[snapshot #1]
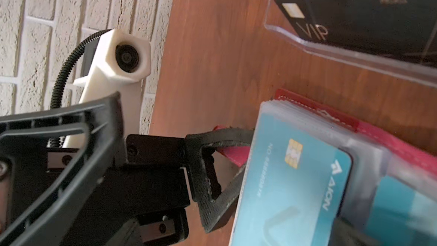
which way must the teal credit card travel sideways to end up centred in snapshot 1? left
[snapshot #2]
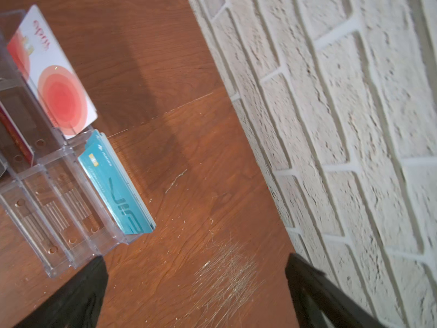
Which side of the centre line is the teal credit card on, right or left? left
